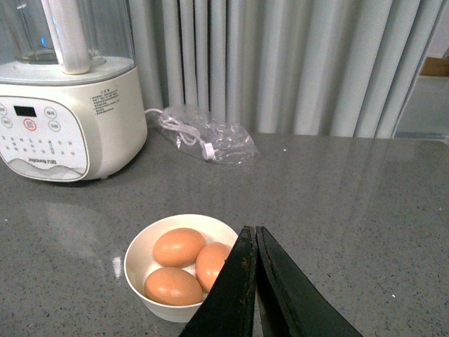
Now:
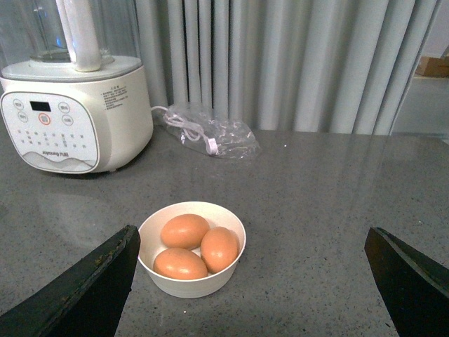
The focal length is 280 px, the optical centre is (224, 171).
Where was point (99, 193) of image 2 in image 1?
[90, 202]
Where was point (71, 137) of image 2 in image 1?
[59, 144]
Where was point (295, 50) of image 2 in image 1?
[295, 50]
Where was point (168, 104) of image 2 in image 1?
[163, 106]
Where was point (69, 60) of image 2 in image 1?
[56, 62]
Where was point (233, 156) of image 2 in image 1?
[231, 162]
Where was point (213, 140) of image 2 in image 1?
[210, 144]
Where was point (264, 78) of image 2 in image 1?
[262, 80]
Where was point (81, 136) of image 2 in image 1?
[69, 142]
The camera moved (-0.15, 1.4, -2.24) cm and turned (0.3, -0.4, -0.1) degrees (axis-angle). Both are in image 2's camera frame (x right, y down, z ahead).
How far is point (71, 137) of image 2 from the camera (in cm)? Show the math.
In image 1: (59, 144)
Lens distortion: small
Without the rotation = (59, 144) rotated by (-0.3, 0.4, 0.1) degrees = (62, 145)
Disparity in x = 62 − 71 = -9 px, too small to triangulate
Estimated depth ≈ 42.0 cm
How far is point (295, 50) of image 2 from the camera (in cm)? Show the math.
In image 1: (295, 50)
Lens distortion: small
Without the rotation = (295, 50) rotated by (-0.3, 0.4, 0.1) degrees = (297, 52)
Disparity in x = 297 − 295 = 2 px, too small to triangulate
Estimated depth ≈ 62.8 cm
